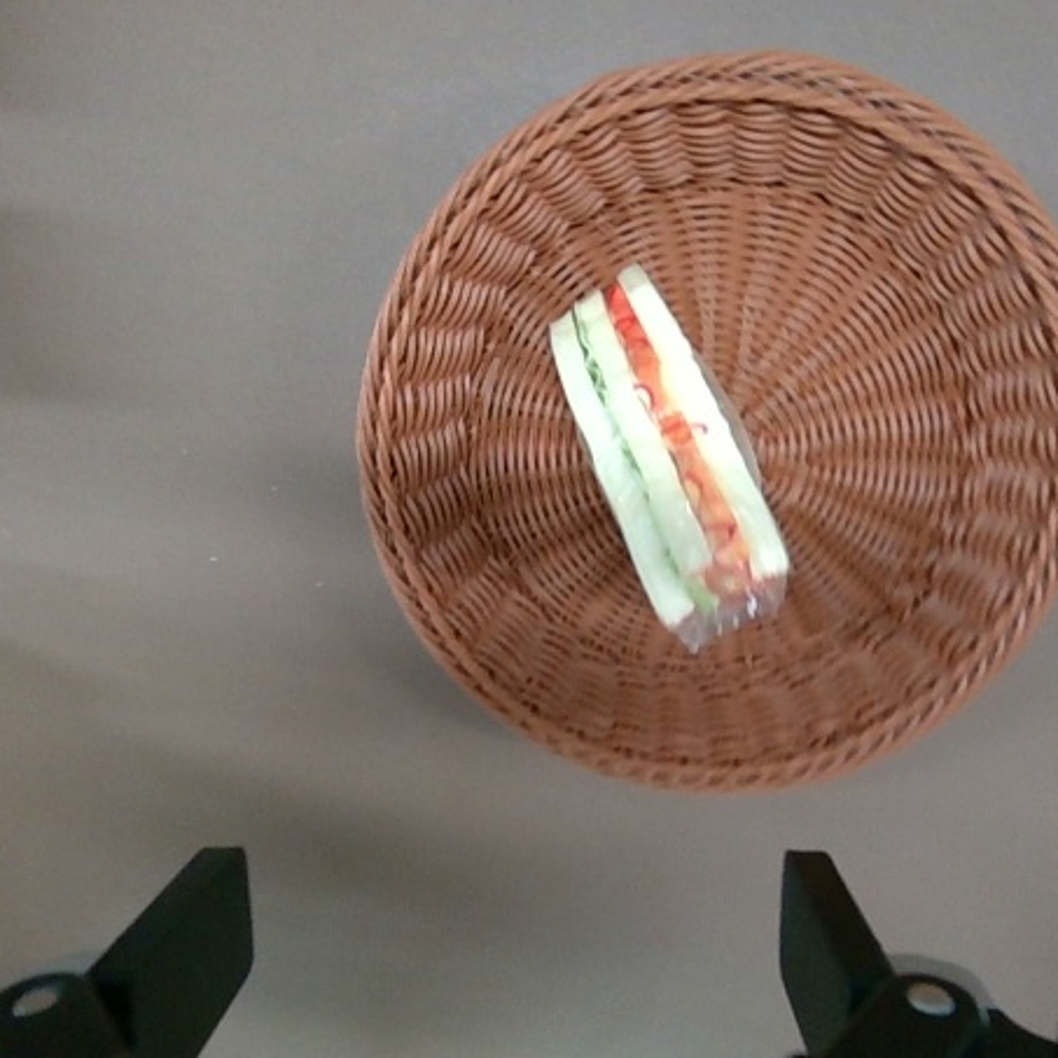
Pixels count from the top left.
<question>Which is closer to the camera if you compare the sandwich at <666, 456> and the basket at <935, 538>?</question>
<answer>The sandwich, it seems.</answer>
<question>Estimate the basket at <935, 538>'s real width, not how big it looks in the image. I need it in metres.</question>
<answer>0.288 metres or so.</answer>
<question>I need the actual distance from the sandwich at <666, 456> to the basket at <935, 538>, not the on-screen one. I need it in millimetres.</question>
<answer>~157 millimetres</answer>
